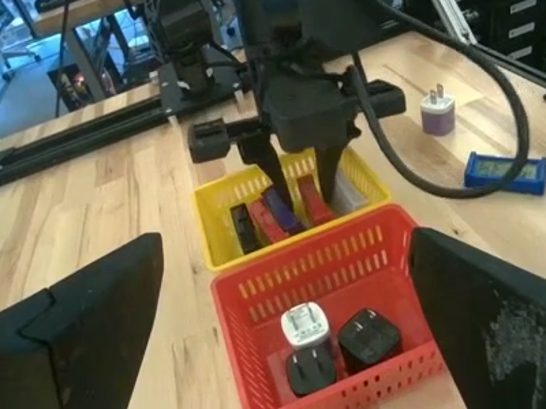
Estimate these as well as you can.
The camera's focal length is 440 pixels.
Does the white adapter at (305, 319) measure narrower than 6.6 cm?

yes

How do I get the white adapter at (305, 319) to the location of the red basket at (340, 269)? Answer in camera directions: left/right, up/down, forward/back. Report lengths in cm. No need to be exact.

right: 3 cm, then up: 2 cm, then forward: 4 cm

Is the red basket at (340, 269) down or up from the black plug adapter at (371, 342), going by the image?

up

Move the black plug adapter at (371, 342), not the camera: which way, horizontally, gets it centred in the image?

left

